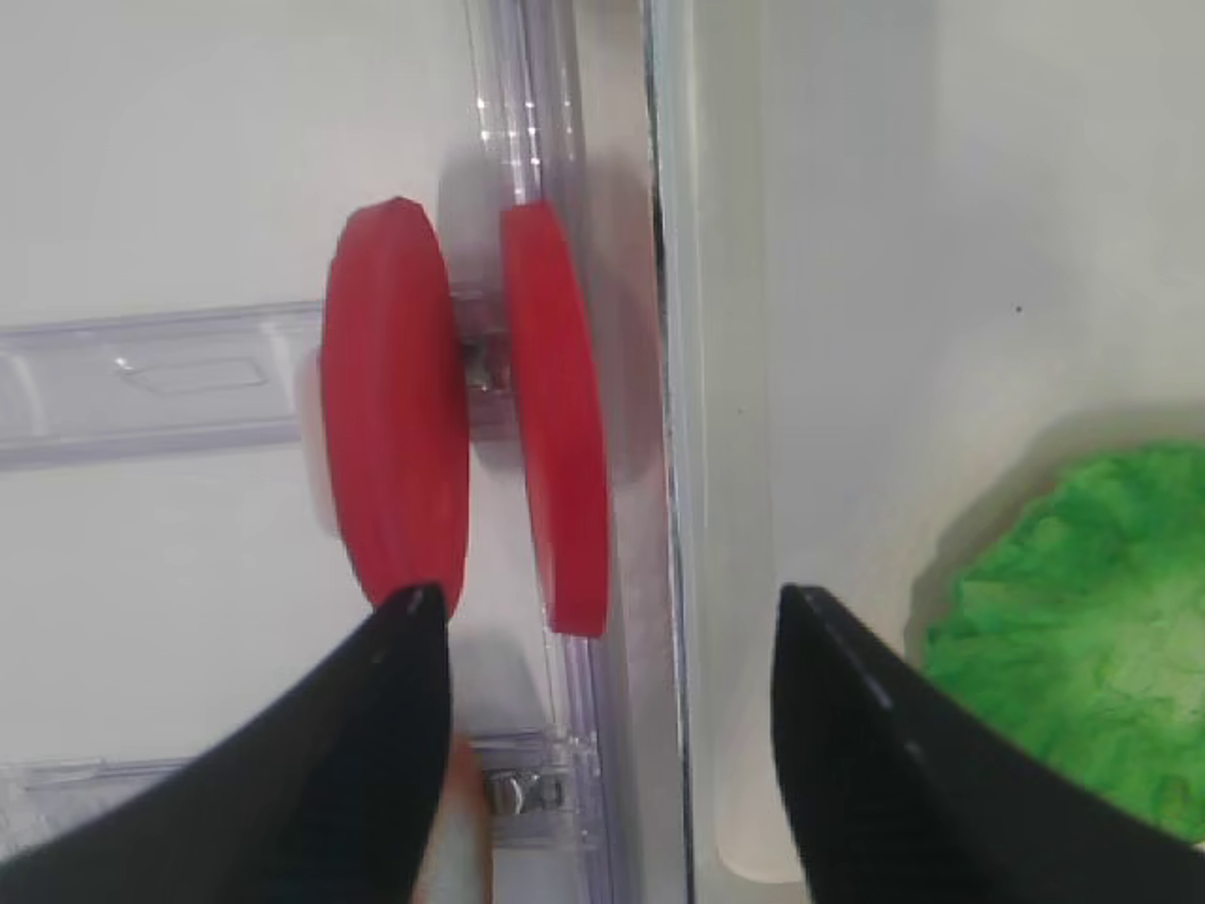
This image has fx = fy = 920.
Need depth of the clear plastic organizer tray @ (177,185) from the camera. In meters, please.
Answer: 0.208
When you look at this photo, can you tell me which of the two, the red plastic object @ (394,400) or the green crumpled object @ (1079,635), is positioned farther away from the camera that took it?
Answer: green crumpled object
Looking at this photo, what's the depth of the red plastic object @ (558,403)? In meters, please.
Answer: 0.140
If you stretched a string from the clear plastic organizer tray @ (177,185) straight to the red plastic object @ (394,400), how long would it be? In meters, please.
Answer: 0.100
